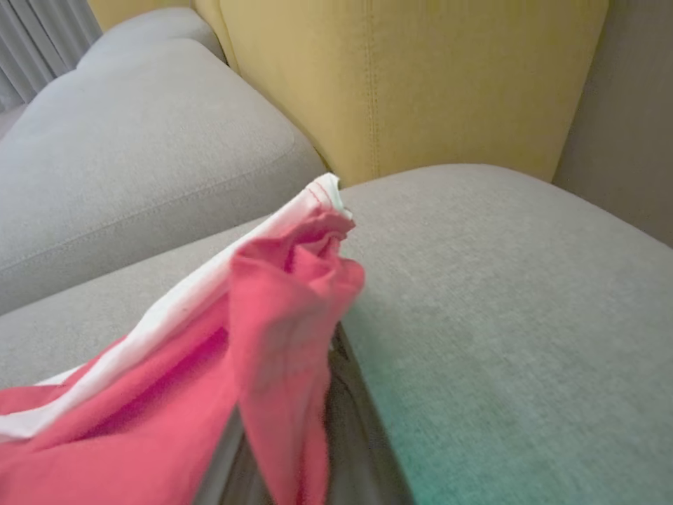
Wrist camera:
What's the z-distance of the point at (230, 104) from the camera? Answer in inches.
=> 21.1 in
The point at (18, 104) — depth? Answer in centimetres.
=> 260.1 cm
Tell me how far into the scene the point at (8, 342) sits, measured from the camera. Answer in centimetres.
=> 20.4 cm
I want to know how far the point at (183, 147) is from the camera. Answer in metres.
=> 0.440 m
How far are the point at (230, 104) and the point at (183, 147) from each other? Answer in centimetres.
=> 13.8 cm
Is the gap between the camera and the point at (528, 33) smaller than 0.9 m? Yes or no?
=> Yes
